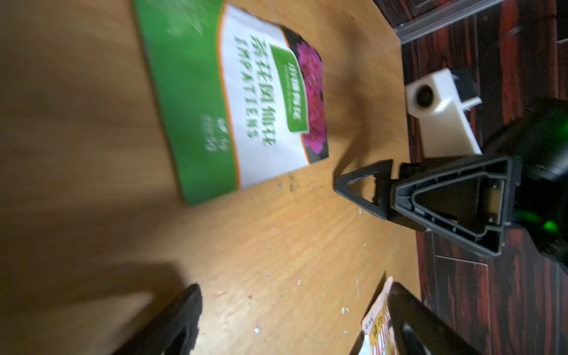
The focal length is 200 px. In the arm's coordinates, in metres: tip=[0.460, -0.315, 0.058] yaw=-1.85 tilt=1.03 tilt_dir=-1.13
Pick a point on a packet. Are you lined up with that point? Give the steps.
Packet: at (235, 69)
Going straight down, the gripper lands at: (236, 274)
Offset right in the picture ~ -0.014 m
Offset up in the picture ~ 0.115 m
Picture right, in the arm's axes = (cos(yaw), sin(yaw)) = (cos(-1.85), sin(-1.85)) = (-0.276, -0.961)
Picture up, in the arm's axes = (-sin(yaw), cos(yaw)) = (0.961, -0.276)
Move = offset right * picture right + offset up * picture up = -0.014 * (-0.276, -0.961) + 0.115 * (0.961, -0.276) = (0.114, -0.018) m
Target = tip + move = (0.460, -0.315) + (0.114, -0.018) = (0.574, -0.333) m
Distance to move = sqrt(0.114**2 + (-0.018)**2) = 0.115 m
Lined up (within 0.02 m)? 0.115 >= 0.02, so no
